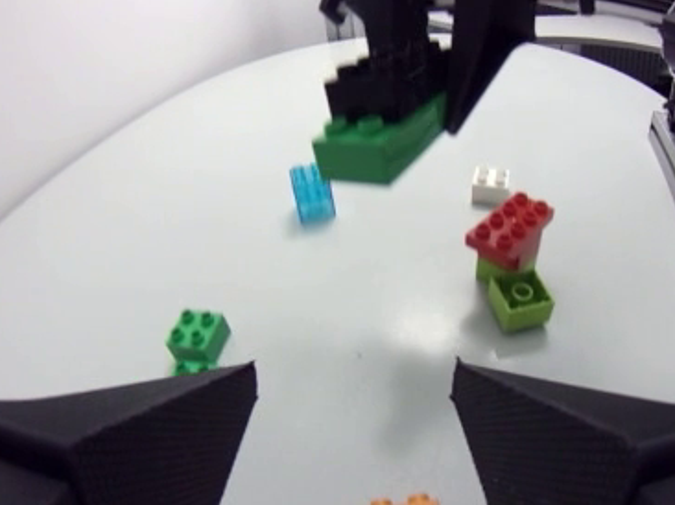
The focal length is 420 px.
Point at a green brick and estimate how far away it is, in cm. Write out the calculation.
Location: (364, 150)
Endpoints: (377, 116), (391, 181)
Span in pixels = √((391 - 377)² + (181 - 116)²) = 66 px
Real span ≈ 2.4 cm
Distance = focal length × real span / span in pixels = 420 × 2.4 / 66 = 15.3 cm
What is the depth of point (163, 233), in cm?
38.3
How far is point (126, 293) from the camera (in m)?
0.320
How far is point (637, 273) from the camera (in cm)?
26.3
